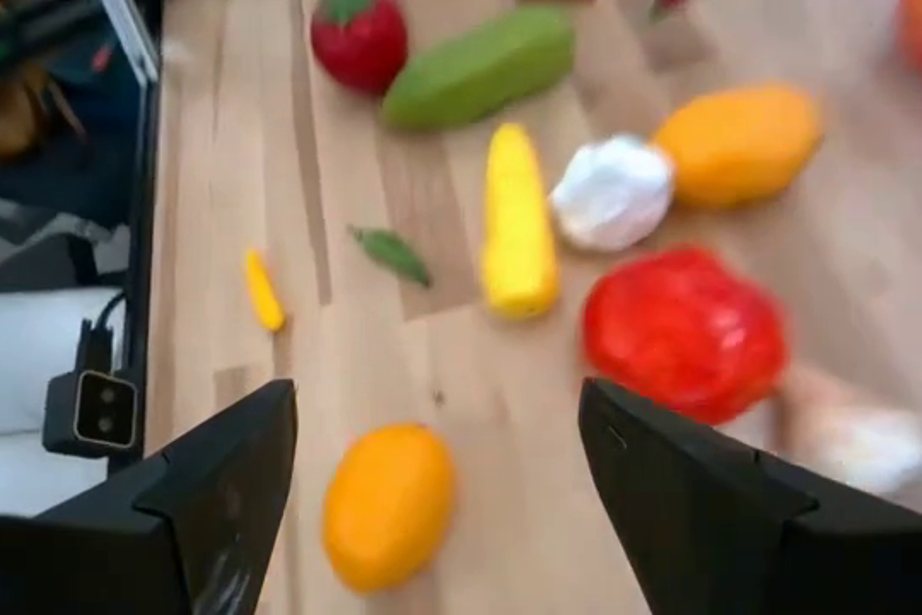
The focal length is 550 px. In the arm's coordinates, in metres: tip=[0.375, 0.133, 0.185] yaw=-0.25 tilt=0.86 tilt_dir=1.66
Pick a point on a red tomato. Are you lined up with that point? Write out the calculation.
Red tomato: pixel (683, 333)
Spot straight below the gripper: (548, 503)
Error right in the picture ≈ 0.065 m
Error up in the picture ≈ 0.056 m
Picture right, in the arm's axes = (cos(yaw), sin(yaw)) = (cos(-0.25), sin(-0.25)) = (0.969, -0.247)
Picture up, in the arm's axes = (-sin(yaw), cos(yaw)) = (0.247, 0.969)
Move = error right · picture right + error up · picture up = 0.065 · (0.969, -0.247) + 0.056 · (0.247, 0.969) = (0.077, 0.038) m
Goal = tip + move = (0.375, 0.133) + (0.077, 0.038) = (0.452, 0.171) m
Distance to move = √(0.077² + 0.038²) = 0.086 m
Lined up (within 0.02 m)? 0.086 ≥ 0.02, so no
